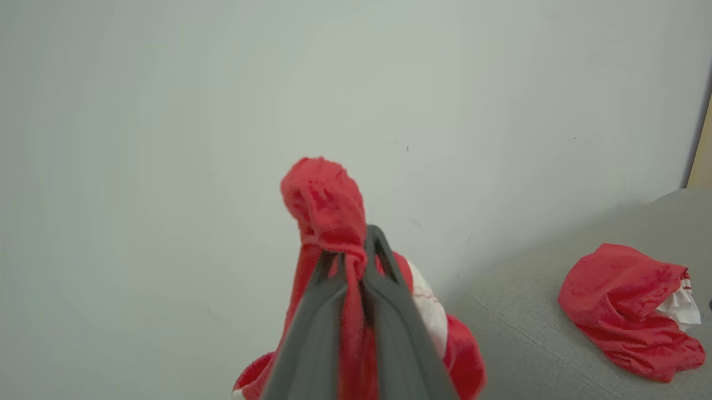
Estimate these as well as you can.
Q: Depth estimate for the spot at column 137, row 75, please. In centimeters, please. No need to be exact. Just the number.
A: 41
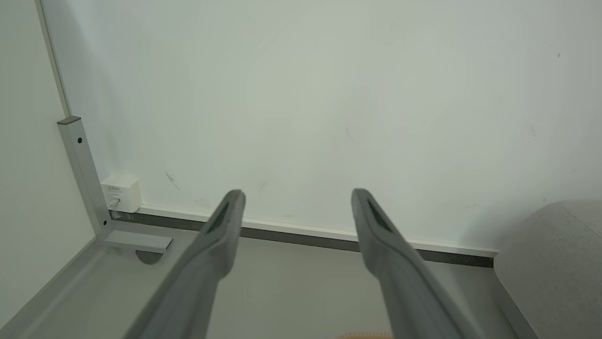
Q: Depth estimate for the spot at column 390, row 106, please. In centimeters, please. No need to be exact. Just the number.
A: 61
